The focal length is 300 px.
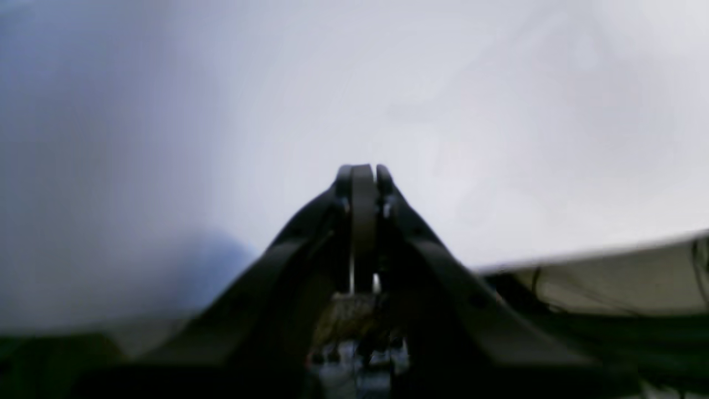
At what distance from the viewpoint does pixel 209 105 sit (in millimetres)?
247

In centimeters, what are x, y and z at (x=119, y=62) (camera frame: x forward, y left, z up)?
(26.3, 21.3, 12.4)

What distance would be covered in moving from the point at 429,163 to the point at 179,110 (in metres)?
0.209

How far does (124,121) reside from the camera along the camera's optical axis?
25.1cm

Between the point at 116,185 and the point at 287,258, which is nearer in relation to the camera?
the point at 287,258

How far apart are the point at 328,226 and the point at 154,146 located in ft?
0.745

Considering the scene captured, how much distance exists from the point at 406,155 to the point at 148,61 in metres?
0.241

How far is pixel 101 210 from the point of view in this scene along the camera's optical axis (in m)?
0.236

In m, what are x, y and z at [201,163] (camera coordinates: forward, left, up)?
(0.237, 0.126, 0.031)

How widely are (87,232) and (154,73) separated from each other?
142mm

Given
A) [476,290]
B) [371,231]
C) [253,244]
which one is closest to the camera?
[476,290]

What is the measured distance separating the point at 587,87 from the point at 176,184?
329 millimetres

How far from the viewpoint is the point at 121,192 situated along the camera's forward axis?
237 millimetres

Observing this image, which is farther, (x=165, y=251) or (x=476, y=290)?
(x=165, y=251)

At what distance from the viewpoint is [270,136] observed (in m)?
0.238

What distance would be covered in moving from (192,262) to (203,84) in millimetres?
148

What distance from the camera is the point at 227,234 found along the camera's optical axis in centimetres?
23.0

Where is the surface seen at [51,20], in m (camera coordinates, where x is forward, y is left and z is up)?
(0.254, 0.269, 0.159)

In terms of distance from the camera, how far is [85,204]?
0.237 meters

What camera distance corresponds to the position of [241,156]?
236 mm

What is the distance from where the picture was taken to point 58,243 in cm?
23.4

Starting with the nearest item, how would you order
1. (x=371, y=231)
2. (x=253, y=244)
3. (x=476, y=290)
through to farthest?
(x=476, y=290) → (x=371, y=231) → (x=253, y=244)

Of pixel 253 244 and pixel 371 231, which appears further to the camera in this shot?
pixel 253 244
